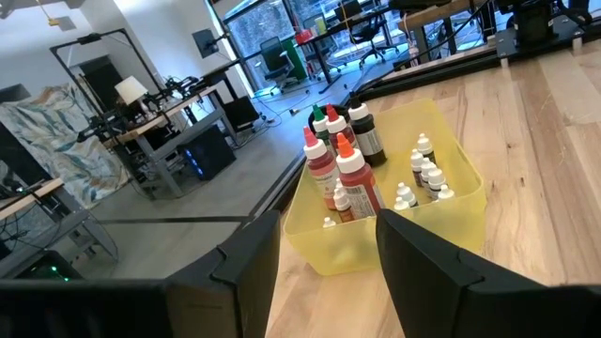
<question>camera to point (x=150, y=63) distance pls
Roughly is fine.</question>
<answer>4.5 metres.</answer>
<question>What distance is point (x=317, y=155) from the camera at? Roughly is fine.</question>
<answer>0.4 metres.</answer>
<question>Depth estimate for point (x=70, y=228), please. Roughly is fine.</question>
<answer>2.5 metres.</answer>
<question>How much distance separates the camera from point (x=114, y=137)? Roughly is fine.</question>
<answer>3.3 metres.</answer>
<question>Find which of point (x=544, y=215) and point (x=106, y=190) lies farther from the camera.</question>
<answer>Point (x=106, y=190).</answer>
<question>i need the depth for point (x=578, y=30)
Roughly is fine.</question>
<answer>0.5 metres.</answer>
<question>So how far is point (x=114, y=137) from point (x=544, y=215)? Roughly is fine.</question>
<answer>3.8 metres.</answer>
